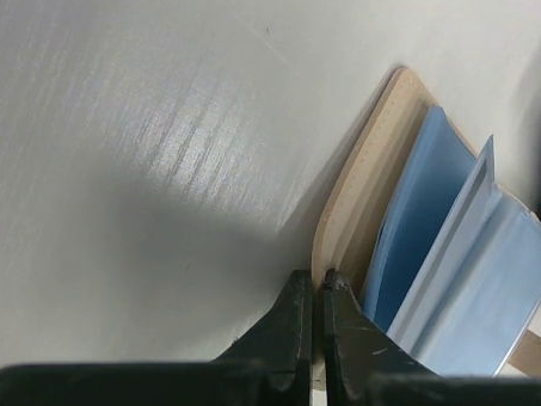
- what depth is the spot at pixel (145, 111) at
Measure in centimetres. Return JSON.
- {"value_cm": 10.9}
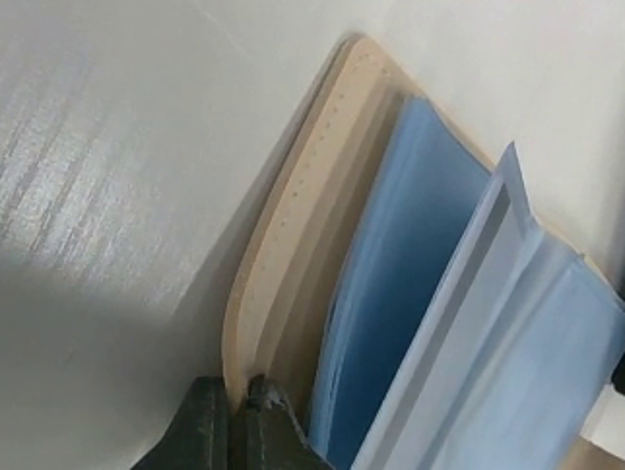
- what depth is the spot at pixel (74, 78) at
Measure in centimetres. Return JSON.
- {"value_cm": 11.5}
